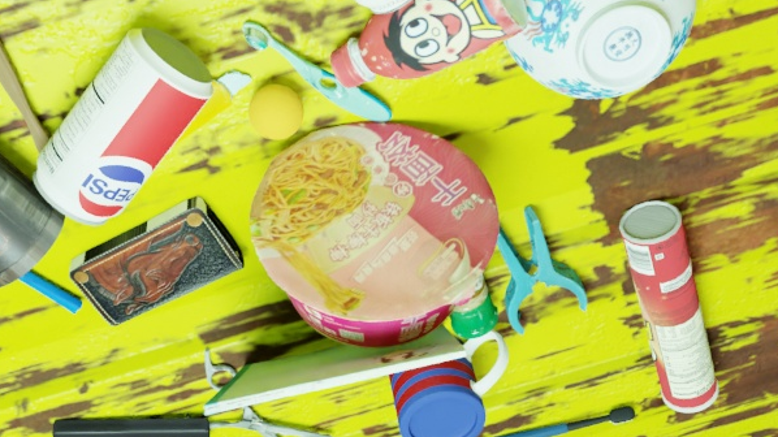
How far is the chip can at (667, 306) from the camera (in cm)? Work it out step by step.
Edge pixels: (646, 201), (695, 413)
Real size parallel to the image plane ~ 18.9 cm
Apparent size = sqrt((695 - 646)**2 + (413 - 201)**2) = 218 px
Focal length ~ 1190 px
Distance from the camera = focal length * real size / apparent size = 1190 * 18.9 / 218 = 103.2 cm
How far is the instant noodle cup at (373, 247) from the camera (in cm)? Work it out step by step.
Edge pixels: (249, 229), (499, 227)
Real size parallel to the image plane ~ 18.5 cm
Apparent size = sqrt((499 - 249)**2 + (229 - 227)**2) = 250 px
Distance from the camera = focal length * real size / apparent size = 1190 * 18.5 / 250 = 88.1 cm
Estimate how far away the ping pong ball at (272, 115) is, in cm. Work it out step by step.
Edge pixels: (277, 82), (277, 141)
Real size parallel to the image plane ~ 4.3 cm
Apparent size = 141 - 82 = 59 px
Distance from the camera = focal length * real size / apparent size = 1190 * 4.3 / 59 = 86.7 cm
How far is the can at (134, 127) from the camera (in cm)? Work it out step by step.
Edge pixels: (186, 45), (58, 212)
Real size parallel to the image plane ~ 14.6 cm
Apparent size = sqrt((186 - 58)**2 + (212 - 45)**2) = 210 px
Distance from the camera = focal length * real size / apparent size = 1190 * 14.6 / 210 = 82.7 cm
